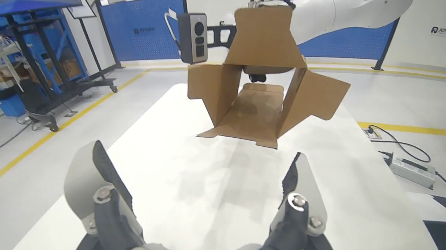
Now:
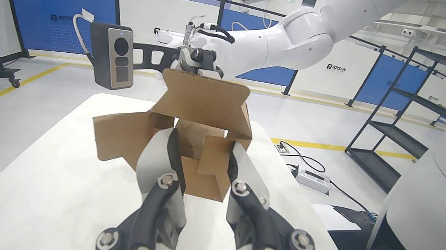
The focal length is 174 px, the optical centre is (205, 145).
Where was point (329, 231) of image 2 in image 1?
[426, 221]
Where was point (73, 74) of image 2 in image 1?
[154, 77]
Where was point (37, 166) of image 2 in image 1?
[142, 134]
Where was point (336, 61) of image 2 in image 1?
[442, 22]
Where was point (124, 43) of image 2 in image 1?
[201, 26]
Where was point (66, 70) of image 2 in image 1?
[149, 74]
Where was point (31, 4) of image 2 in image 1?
[118, 22]
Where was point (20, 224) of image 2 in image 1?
[134, 167]
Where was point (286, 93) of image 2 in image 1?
[378, 68]
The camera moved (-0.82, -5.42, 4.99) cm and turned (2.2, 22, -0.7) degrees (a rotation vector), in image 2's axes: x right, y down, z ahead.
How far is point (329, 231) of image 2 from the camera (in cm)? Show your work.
Match in image 1: (426, 221)
Lens distortion: too large to triangulate
Estimated depth ≈ 59.3 cm
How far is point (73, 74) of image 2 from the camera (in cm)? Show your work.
Match in image 1: (154, 77)
Lens distortion: too large to triangulate
Estimated depth ≈ 225.6 cm
